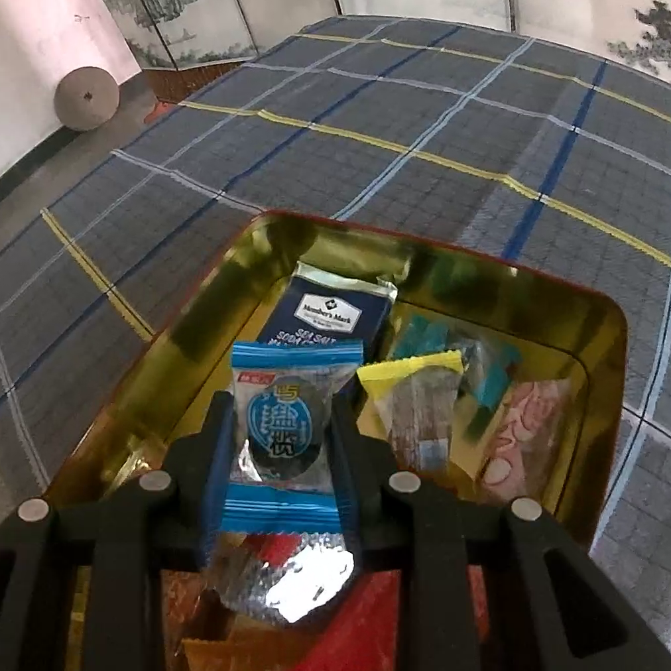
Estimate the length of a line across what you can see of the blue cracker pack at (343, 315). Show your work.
True size ~ 5.2 cm
Edge pixels: (278, 302), (384, 324)
Size in the image = sqrt((384 - 278)**2 + (324 - 302)**2) = 108 px
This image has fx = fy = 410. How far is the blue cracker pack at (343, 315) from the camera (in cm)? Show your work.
Distance = focal length * true size / size in the image = 410 * 5.2 / 108 = 19.7 cm
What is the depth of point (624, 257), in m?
0.171
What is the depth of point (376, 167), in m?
0.276
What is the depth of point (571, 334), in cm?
13.8
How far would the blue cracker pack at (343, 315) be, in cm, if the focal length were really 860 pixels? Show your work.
Distance = focal length * true size / size in the image = 860 * 5.2 / 108 = 41.4 cm
